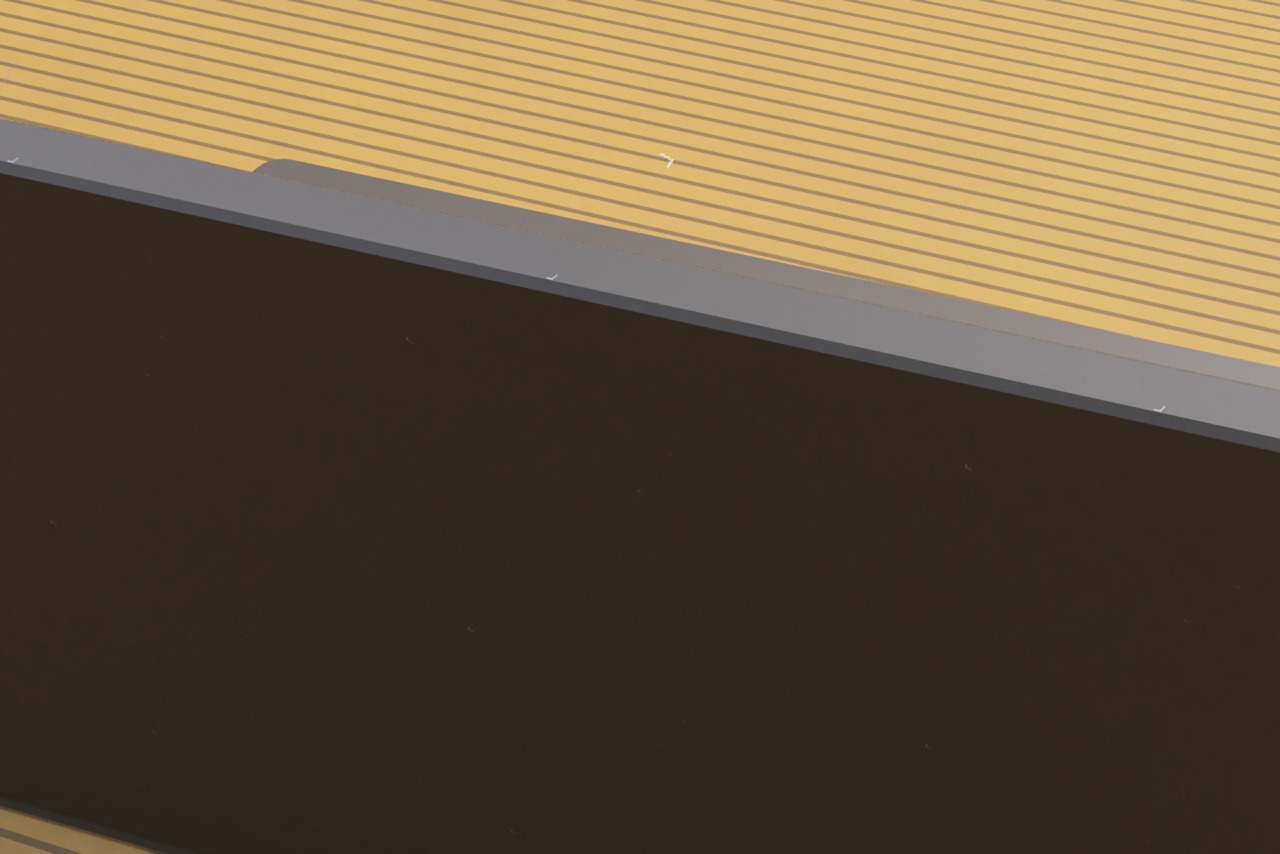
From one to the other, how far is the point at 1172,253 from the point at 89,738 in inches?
13.15

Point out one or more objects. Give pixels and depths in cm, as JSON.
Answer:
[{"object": "laptop", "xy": [599, 539], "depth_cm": 27.3}]

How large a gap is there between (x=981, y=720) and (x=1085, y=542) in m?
0.047

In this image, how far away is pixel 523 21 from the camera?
0.667 m

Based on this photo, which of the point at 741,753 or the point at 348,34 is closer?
the point at 741,753

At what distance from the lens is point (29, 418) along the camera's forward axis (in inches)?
11.56

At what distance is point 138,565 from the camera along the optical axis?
0.320 meters

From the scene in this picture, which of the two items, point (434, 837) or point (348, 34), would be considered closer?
point (434, 837)

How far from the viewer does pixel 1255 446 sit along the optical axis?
218 mm

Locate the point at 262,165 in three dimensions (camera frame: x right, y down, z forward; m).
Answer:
(-0.104, -0.072, 0.582)

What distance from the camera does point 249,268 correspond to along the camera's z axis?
248 mm

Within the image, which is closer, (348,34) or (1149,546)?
(1149,546)

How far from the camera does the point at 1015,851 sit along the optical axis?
30.7 centimetres

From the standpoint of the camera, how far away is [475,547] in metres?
0.284

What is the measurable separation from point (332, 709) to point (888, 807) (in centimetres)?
9.2

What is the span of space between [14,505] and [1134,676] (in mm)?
165

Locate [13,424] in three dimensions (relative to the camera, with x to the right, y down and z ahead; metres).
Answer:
(-0.088, 0.000, 0.297)

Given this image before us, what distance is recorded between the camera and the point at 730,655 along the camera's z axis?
286 millimetres
